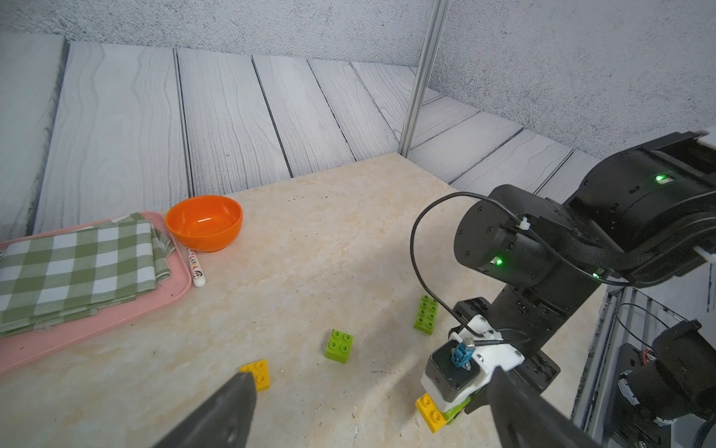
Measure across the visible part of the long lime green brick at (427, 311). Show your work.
Physical span ~ 6.0 cm
Endpoints: (422, 331), (431, 298)
Span in the image = sqrt((431 - 422)**2 + (331 - 298)**2) = 34 px
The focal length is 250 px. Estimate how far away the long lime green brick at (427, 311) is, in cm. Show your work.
Distance = focal length * physical span / span in the image = 250 * 6.0 / 34 = 44.1 cm
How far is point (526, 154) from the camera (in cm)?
65.5
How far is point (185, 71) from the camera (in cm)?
42.6
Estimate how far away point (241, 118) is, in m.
0.52
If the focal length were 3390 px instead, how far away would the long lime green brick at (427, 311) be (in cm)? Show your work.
Distance = focal length * physical span / span in the image = 3390 * 6.0 / 34 = 598.2 cm
